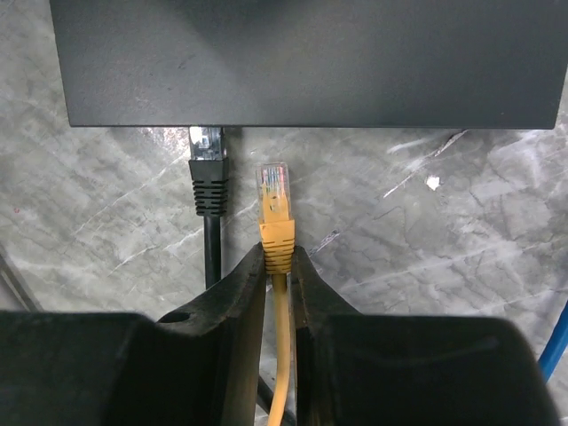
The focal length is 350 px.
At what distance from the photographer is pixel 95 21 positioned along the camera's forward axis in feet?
0.347

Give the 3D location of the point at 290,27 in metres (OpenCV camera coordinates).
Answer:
(0.000, -0.055, 0.105)

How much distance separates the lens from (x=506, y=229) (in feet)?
0.481

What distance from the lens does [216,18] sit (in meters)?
0.105

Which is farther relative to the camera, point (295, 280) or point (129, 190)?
point (129, 190)

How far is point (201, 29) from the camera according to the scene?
0.346 feet

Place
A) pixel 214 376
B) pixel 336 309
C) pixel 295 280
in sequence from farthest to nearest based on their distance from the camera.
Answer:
pixel 295 280, pixel 336 309, pixel 214 376

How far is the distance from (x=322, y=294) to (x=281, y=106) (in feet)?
0.195

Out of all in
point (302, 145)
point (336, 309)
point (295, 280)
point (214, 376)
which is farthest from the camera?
point (302, 145)

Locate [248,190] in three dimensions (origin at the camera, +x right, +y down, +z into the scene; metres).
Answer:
(-0.017, -0.009, 0.145)

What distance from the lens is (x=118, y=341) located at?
0.033m

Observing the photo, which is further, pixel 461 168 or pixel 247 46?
pixel 461 168

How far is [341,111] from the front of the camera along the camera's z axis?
0.365 feet

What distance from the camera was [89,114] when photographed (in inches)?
4.47

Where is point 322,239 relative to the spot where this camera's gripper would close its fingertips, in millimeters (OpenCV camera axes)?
(19, -7, 0)

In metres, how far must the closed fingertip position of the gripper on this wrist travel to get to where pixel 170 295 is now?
0.054

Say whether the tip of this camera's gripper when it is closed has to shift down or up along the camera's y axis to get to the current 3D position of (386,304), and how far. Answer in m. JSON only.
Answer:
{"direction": "down", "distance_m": 0.024}

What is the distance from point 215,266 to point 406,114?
92mm

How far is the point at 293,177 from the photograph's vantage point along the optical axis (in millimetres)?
143

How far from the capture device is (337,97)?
0.110 metres

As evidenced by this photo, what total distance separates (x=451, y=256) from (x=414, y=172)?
4.1 centimetres

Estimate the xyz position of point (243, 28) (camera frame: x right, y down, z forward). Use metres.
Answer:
(-0.014, -0.055, 0.105)

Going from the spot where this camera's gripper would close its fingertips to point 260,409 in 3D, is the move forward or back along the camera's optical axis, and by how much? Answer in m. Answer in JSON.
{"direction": "forward", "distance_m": 0.024}

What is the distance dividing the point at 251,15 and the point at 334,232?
0.087 meters

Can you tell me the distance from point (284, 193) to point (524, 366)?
0.328ft
